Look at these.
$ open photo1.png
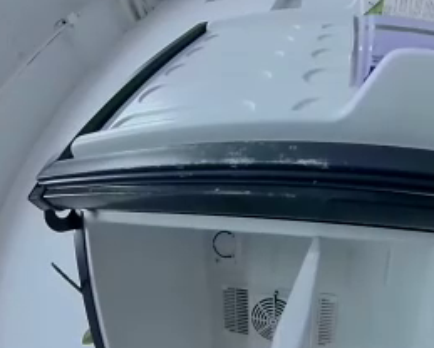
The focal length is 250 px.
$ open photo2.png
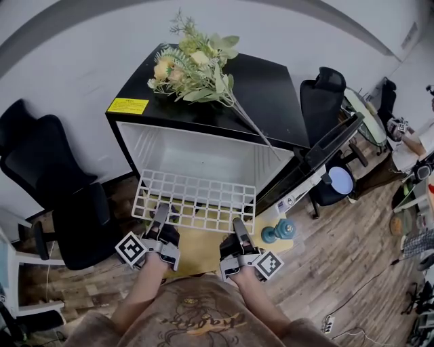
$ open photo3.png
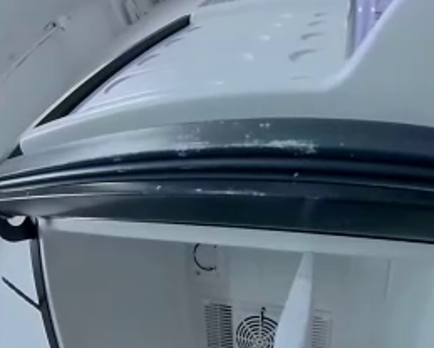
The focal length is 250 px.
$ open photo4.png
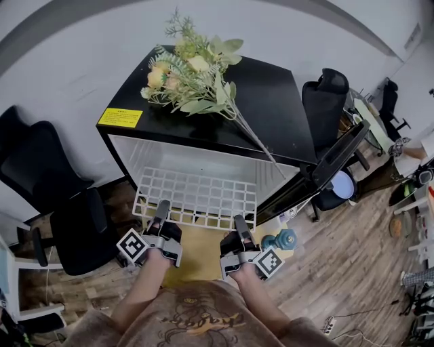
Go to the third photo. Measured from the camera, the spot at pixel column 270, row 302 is thirty-two centimetres away.
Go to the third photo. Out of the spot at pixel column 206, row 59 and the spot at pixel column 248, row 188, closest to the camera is the spot at pixel column 248, row 188.
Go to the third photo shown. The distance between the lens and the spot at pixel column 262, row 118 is ten centimetres.
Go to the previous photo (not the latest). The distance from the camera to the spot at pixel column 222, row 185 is nine centimetres.
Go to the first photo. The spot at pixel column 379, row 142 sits eleven centimetres from the camera.
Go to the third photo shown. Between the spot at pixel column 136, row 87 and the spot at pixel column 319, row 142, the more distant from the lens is the spot at pixel column 136, row 87.
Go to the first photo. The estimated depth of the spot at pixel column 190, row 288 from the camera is thirty-nine centimetres.
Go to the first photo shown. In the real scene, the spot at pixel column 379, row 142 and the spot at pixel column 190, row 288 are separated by thirty-six centimetres, point to point.
